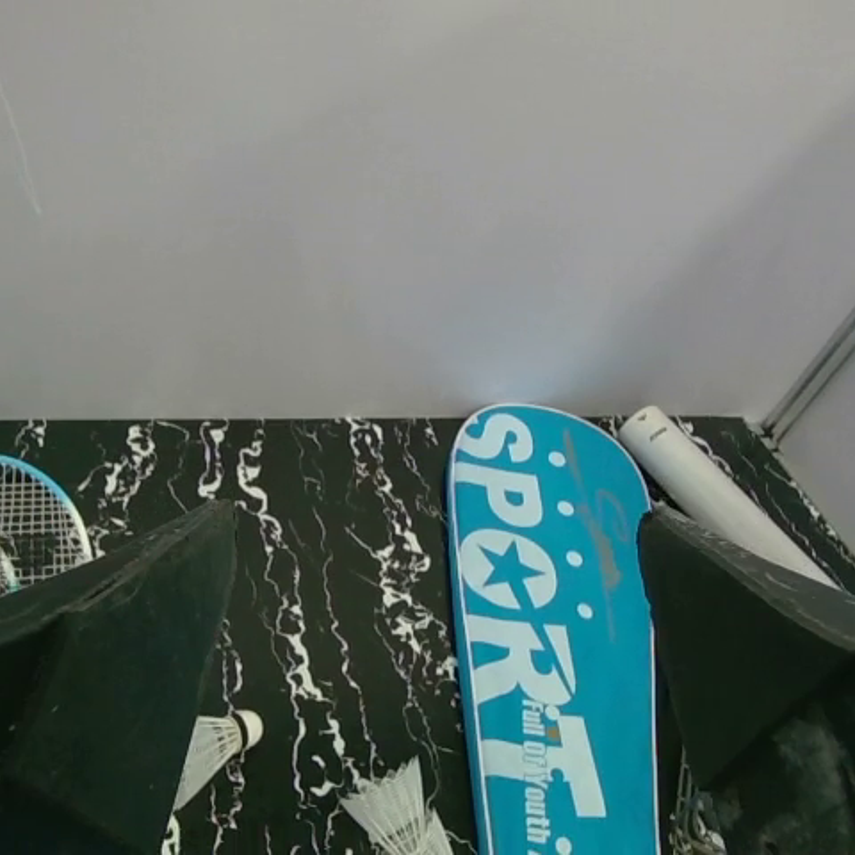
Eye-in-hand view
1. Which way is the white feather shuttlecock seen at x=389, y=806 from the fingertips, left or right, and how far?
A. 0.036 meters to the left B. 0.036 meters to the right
A.
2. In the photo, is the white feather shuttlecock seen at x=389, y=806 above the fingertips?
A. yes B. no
B.
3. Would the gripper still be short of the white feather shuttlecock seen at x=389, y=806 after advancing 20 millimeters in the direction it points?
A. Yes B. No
A.
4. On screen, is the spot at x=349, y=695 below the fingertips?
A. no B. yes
B.
